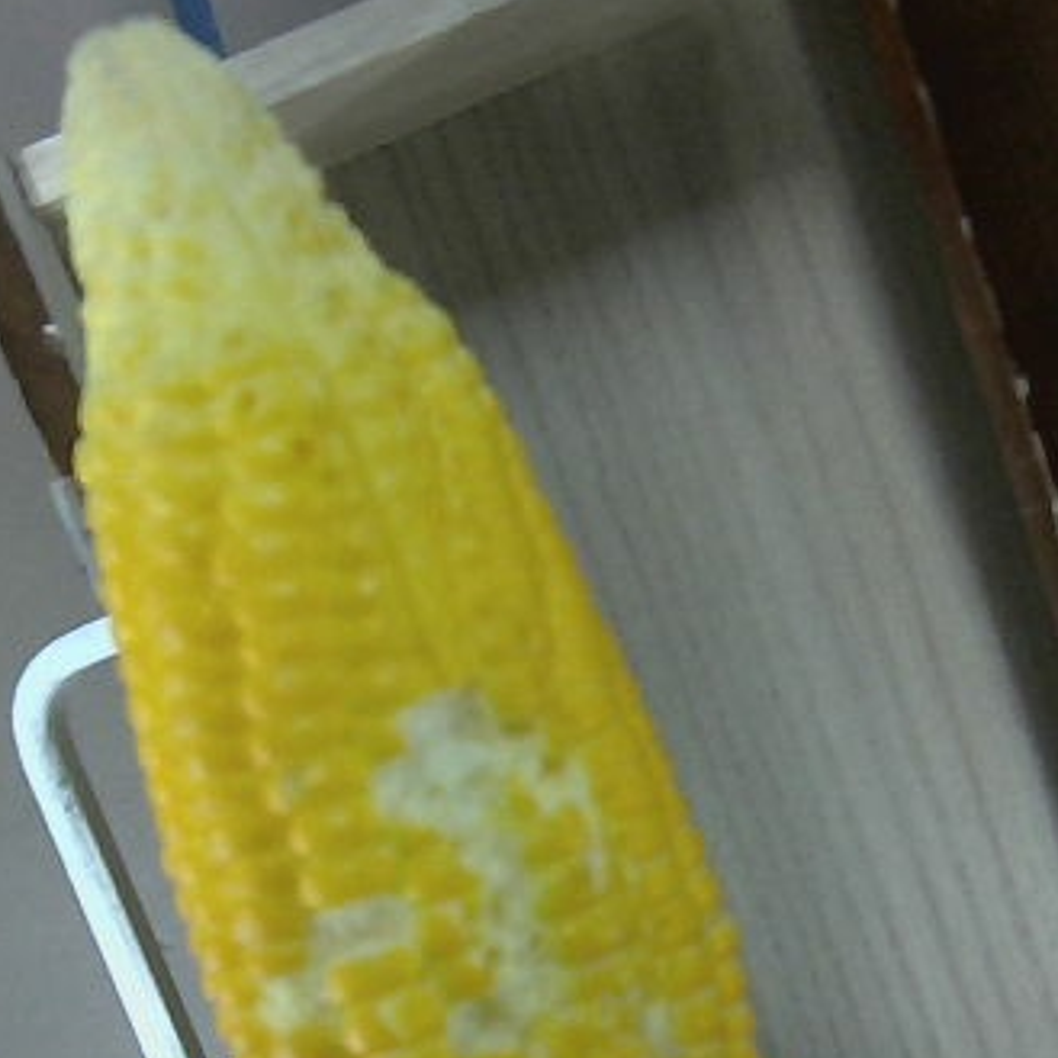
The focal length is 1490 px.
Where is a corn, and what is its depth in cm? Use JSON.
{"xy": [429, 998], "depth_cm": 12.1}
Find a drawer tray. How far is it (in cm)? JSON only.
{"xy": [911, 808], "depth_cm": 31.2}
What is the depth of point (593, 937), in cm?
12.5
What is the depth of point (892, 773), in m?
0.312
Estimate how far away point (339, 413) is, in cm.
12.6
